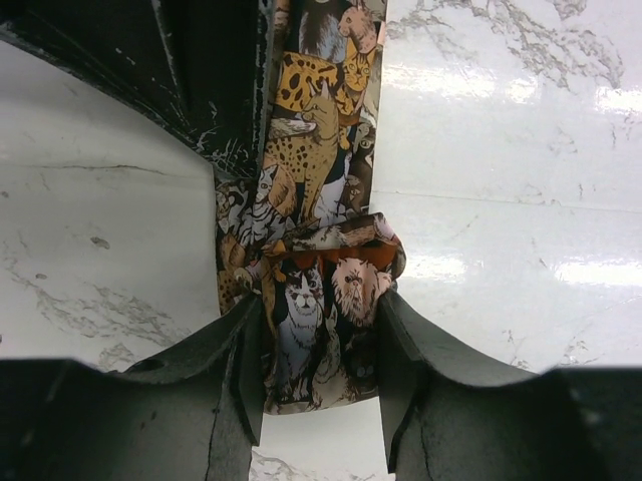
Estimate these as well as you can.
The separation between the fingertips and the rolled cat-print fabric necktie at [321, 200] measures 3.4 cm.
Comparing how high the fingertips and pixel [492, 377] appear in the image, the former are higher.
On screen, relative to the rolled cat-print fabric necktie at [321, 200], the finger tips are lower.
